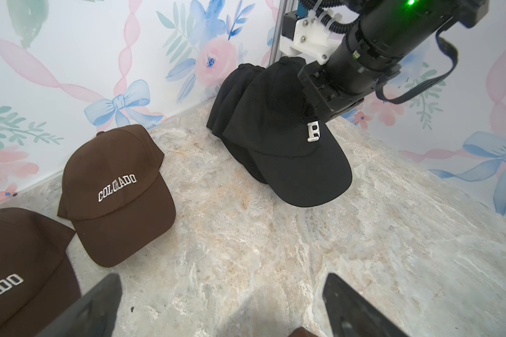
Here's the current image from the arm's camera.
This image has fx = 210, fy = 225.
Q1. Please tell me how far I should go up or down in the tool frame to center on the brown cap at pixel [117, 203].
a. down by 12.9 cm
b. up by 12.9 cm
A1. a.

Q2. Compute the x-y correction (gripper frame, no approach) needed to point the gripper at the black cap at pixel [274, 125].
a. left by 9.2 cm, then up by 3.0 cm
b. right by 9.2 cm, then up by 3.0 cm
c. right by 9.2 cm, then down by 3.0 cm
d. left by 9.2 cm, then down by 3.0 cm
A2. c.

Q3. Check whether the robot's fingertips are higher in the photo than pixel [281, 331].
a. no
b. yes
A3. b.

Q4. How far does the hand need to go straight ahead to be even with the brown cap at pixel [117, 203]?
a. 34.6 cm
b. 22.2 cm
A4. b.

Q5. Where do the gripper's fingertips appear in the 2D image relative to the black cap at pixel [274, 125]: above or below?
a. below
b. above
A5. a.

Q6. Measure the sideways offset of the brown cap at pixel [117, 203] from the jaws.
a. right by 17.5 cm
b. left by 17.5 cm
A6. b.

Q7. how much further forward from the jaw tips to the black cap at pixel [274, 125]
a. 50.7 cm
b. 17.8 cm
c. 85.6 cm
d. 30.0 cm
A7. d.

